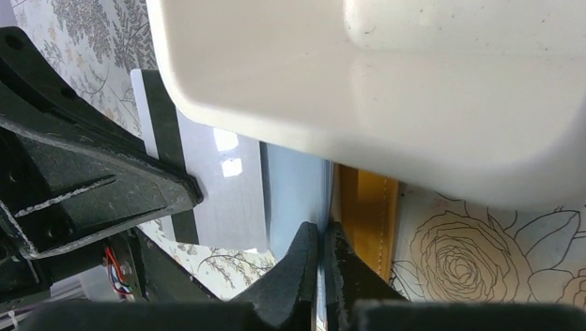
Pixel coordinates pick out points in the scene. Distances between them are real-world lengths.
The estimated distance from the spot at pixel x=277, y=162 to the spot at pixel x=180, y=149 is 4.8 cm.
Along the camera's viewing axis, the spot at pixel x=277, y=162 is 16.6 cm out.
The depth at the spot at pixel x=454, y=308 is 3.2 cm.
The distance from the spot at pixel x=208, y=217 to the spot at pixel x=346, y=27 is 10.9 cm.
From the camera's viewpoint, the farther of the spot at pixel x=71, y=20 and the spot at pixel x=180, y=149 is the spot at pixel x=71, y=20.
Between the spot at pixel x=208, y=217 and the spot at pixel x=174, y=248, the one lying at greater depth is the spot at pixel x=174, y=248.
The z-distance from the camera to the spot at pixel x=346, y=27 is 12.8 cm.
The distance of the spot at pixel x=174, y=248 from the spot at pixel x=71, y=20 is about 21.4 cm.
